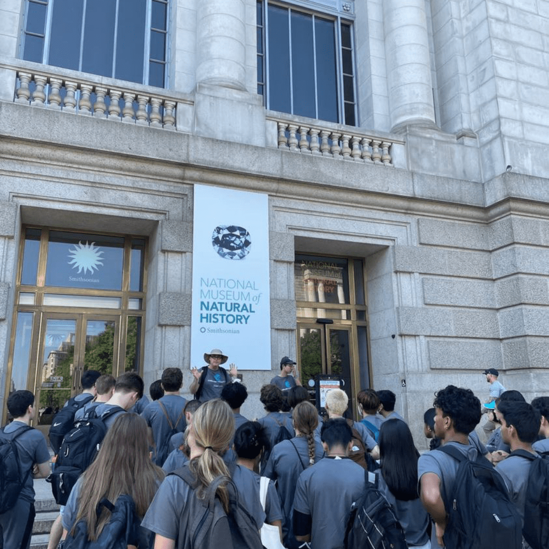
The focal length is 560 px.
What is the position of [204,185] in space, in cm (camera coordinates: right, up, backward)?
(-130, 164, -1023)

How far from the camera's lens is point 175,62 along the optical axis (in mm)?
11680

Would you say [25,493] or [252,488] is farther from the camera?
[25,493]

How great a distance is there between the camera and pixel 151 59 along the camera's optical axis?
1223 centimetres

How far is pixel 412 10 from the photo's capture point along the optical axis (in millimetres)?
13320

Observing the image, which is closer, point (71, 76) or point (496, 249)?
point (71, 76)

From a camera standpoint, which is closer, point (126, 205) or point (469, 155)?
point (126, 205)

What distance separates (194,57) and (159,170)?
134 inches

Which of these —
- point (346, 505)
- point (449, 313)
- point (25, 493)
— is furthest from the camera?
point (449, 313)

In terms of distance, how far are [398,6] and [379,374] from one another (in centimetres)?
879

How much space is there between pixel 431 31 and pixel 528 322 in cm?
802

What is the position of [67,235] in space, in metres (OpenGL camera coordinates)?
(-3.91, 0.74, -10.51)

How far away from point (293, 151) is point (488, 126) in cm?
494

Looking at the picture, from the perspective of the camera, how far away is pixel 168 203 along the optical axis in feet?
33.1

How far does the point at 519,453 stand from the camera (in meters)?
3.48

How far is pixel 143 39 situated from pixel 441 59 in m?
7.39

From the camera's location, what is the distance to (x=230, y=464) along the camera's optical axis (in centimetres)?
271

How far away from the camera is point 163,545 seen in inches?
94.5

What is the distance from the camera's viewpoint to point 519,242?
38.8 feet

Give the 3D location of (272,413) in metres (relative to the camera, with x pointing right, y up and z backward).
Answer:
(-0.02, -1.29, -5.16)

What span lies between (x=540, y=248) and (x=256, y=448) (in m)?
10.6

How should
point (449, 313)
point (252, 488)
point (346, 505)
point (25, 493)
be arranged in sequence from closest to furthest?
point (252, 488) → point (346, 505) → point (25, 493) → point (449, 313)

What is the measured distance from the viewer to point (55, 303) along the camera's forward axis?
10234 millimetres
